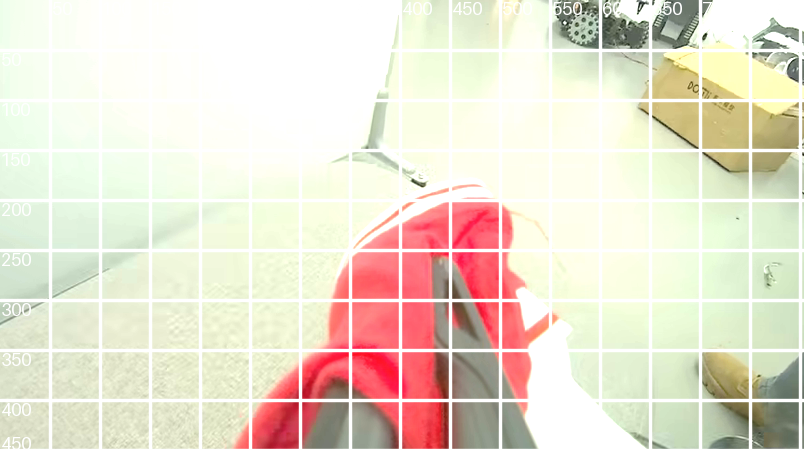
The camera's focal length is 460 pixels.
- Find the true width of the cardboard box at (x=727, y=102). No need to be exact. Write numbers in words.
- Forty-seven centimetres.
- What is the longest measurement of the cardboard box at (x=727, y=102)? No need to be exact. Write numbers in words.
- Sixty-nine centimetres.
